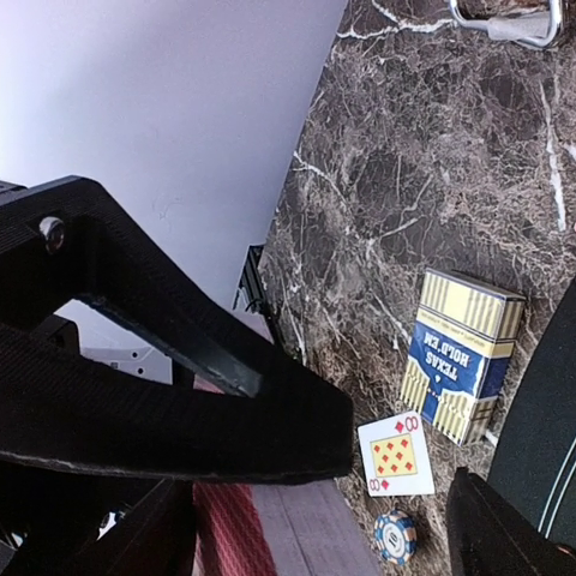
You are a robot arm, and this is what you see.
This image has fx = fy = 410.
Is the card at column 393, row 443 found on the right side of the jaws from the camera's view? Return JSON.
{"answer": true}
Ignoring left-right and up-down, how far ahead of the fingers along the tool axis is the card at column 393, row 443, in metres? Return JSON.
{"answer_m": 0.158}
